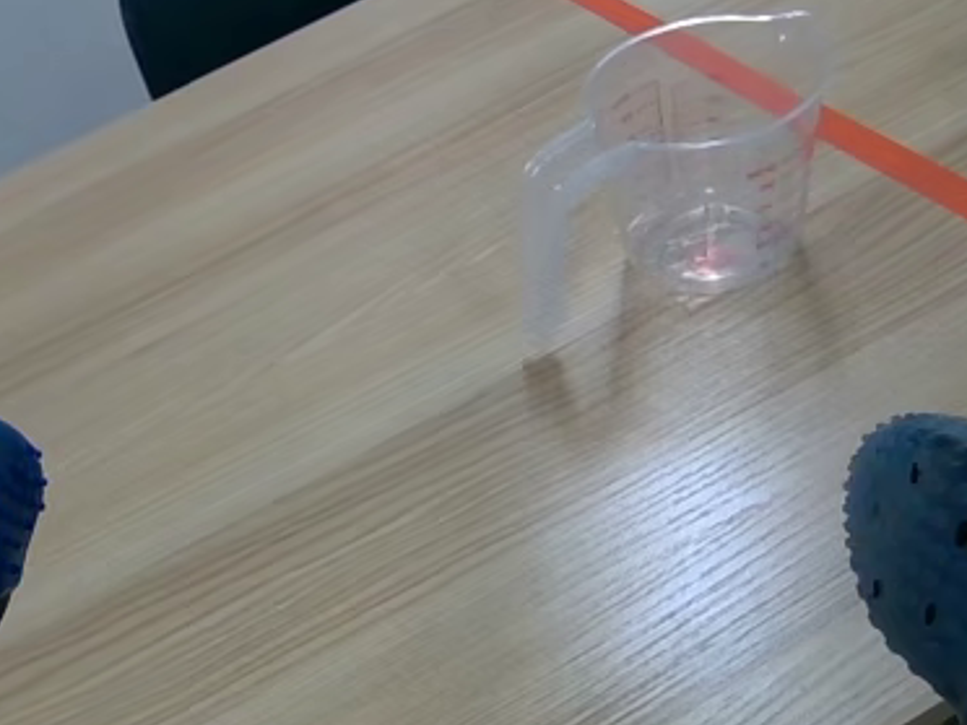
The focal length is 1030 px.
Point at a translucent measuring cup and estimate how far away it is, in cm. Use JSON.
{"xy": [757, 74], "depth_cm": 41.1}
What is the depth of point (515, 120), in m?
0.561
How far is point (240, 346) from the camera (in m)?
0.495
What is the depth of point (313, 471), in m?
0.426
